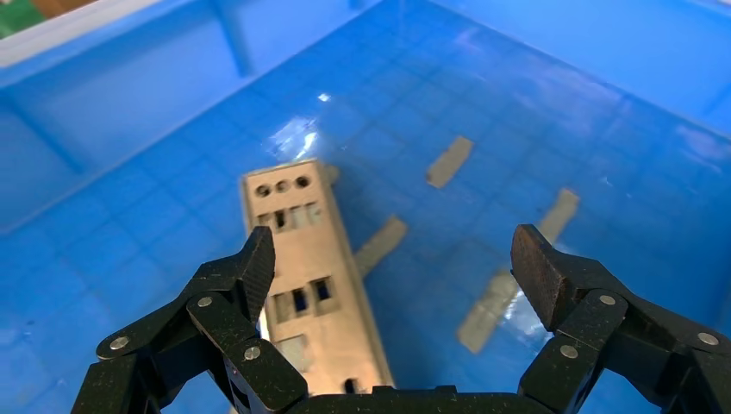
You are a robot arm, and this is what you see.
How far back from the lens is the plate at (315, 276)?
7 inches

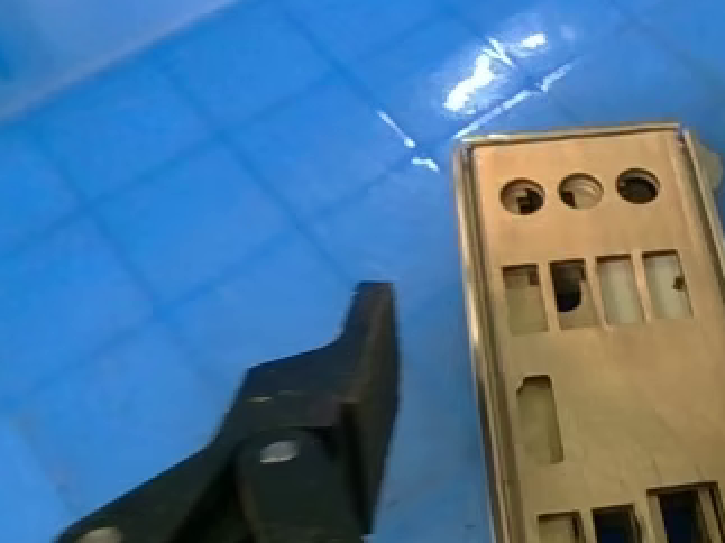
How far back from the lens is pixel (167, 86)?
10 inches

